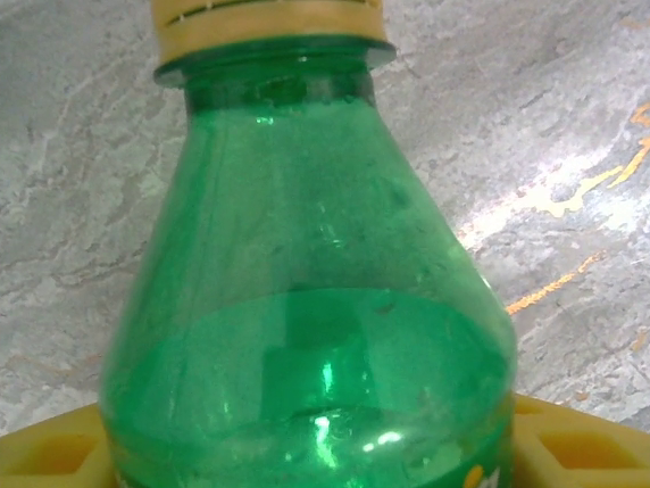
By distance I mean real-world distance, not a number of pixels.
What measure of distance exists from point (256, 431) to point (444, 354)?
2.4 centimetres

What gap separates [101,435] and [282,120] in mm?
56

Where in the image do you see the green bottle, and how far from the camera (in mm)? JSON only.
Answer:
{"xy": [310, 313], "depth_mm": 53}

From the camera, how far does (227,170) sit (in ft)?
0.197

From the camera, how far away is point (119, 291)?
0.100 metres

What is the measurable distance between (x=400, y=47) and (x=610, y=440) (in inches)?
3.07

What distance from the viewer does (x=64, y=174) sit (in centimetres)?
9.3

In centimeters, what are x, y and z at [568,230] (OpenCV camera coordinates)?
(5.5, -0.3, 10.1)

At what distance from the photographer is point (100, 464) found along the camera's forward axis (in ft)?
0.200

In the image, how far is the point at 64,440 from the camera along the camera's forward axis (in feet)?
0.228

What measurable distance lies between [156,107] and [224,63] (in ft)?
0.123

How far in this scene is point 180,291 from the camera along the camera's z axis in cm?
5.7

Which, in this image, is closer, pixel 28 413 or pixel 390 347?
pixel 390 347

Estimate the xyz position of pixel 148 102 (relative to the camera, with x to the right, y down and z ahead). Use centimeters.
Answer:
(-3.6, -2.9, 9.1)

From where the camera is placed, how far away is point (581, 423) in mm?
72

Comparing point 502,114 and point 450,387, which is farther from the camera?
point 502,114

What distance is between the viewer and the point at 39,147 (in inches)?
3.62
